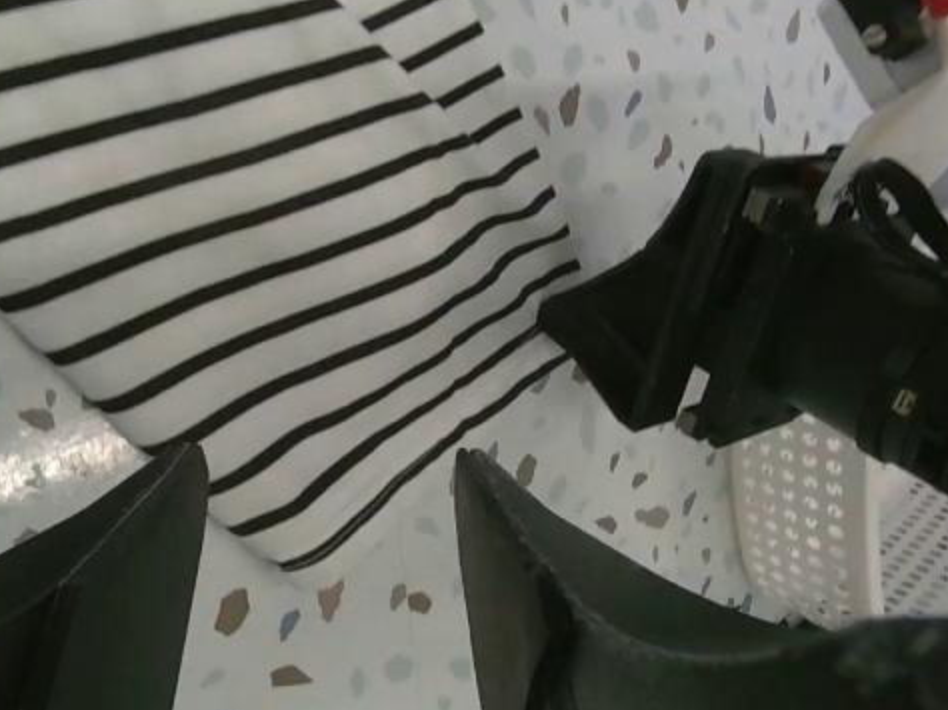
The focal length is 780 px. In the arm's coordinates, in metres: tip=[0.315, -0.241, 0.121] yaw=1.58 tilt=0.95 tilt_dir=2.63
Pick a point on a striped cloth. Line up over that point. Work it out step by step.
Striped cloth: at (179, 91)
Spot straight below the gripper: (137, 396)
Gap right in the image ≈ 0.010 m
Gap up in the image ≈ 0.090 m
Image right, in the arm's axes = (cos(yaw), sin(yaw)) = (cos(1.58), sin(1.58)) = (-0.009, 1.000)
Image up, in the arm's axes = (-sin(yaw), cos(yaw)) = (-1.000, -0.009)
Move = gap right * image right + gap up * image up = 0.010 * (-0.009, 1.000) + 0.090 * (-1.000, -0.009) = (-0.090, 0.009) m
Goal = tip + move = (0.315, -0.241) + (-0.090, 0.009) = (0.225, -0.232) m
Distance to move = sqrt((-0.090)^2 + 0.009^2) = 0.090 m
Lined up before the move (within 0.02 m)? 0.090 >= 0.02, so no
